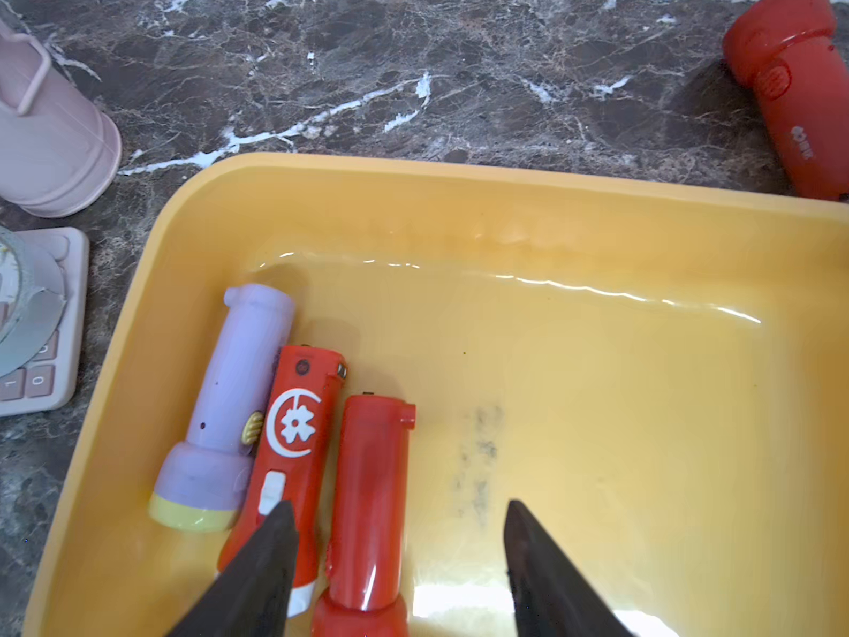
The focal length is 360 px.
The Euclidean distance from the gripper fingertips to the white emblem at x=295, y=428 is 10.2 centimeters.
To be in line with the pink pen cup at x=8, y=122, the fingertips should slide 23.2 centimeters left.
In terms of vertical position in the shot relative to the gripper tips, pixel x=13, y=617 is further down.
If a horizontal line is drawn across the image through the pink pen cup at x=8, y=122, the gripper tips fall below it.
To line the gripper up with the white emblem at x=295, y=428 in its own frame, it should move 5.3 centimeters left and 4.3 centimeters down.
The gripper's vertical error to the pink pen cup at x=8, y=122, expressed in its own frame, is 8.7 centimeters up.
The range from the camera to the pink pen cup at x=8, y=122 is 21.2 centimeters.
